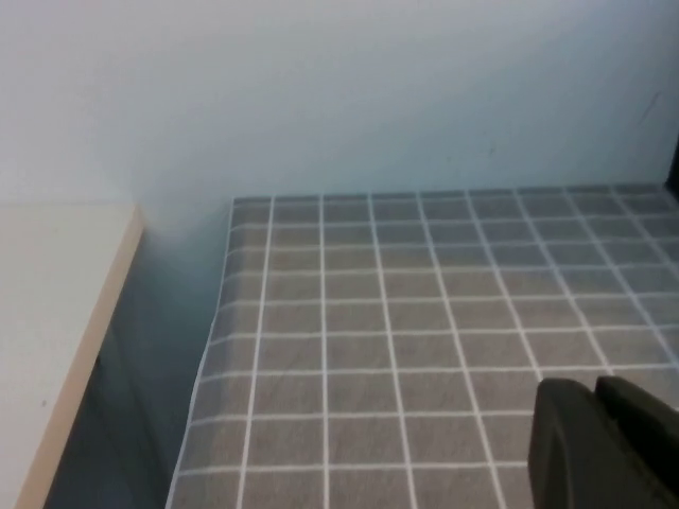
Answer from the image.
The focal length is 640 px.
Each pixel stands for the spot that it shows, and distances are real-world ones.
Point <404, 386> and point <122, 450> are 472 millimetres apart.
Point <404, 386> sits 445 millimetres from the camera.
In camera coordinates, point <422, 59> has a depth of 581 millimetres.
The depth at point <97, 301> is 539 millimetres.
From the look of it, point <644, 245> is 579 millimetres from the camera.
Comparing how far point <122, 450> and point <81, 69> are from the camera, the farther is point <122, 450>.
